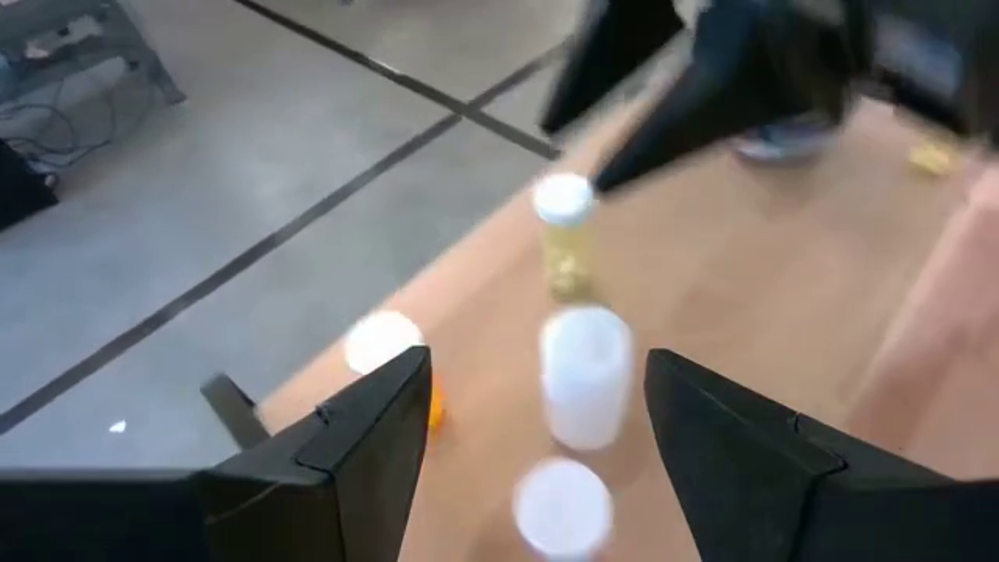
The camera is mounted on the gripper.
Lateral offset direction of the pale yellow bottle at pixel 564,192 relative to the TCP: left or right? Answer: right
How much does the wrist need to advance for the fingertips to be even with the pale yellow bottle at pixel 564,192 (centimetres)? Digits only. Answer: 12.8
